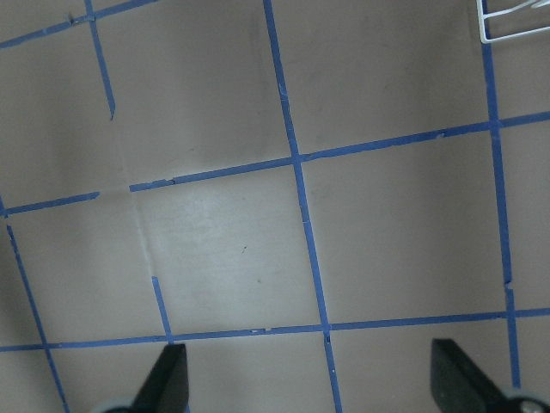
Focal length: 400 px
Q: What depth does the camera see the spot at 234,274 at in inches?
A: The range from the camera to the spot at 234,274 is 22.8 inches.
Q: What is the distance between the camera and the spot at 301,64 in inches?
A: The spot at 301,64 lies at roughly 19.6 inches from the camera.
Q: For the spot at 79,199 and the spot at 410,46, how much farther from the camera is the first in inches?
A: Along the optical axis, the spot at 79,199 is offset behind the spot at 410,46 by 5.5 inches.
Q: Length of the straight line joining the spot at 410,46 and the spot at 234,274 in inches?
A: The actual distance between the spot at 410,46 and the spot at 234,274 is close to 14.8 inches.
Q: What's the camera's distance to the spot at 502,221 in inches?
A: Relative to the camera, the spot at 502,221 sits at a depth of 19.1 inches.
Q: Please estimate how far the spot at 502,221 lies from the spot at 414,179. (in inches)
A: A string stretched from the spot at 502,221 to the spot at 414,179 would measure 4.6 inches.
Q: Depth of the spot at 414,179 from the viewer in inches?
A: Measured from the camera, the spot at 414,179 is 19.6 inches away.
